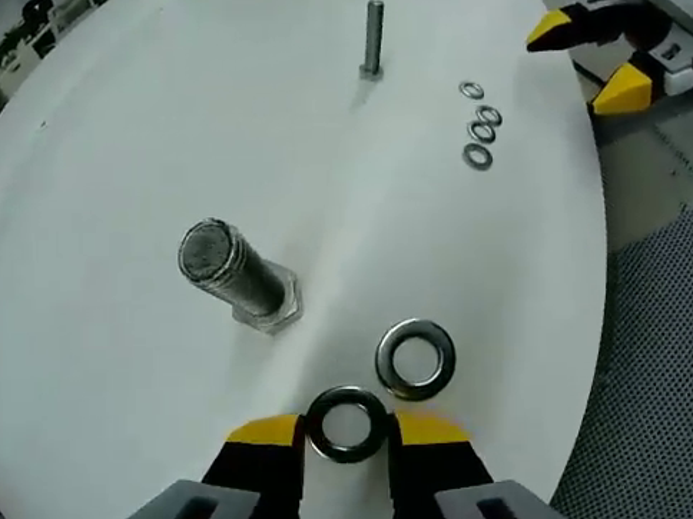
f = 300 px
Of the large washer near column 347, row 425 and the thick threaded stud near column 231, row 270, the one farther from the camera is the large washer.
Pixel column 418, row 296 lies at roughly 13.7 cm from the camera.
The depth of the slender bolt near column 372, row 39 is 15.5 cm.
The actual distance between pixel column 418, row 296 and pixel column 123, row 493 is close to 20.6 cm.
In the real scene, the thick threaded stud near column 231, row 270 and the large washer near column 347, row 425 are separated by 8.8 cm, point to point.
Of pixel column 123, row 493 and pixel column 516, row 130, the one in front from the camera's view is pixel column 123, row 493.
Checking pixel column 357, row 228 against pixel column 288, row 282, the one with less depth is pixel column 288, row 282.
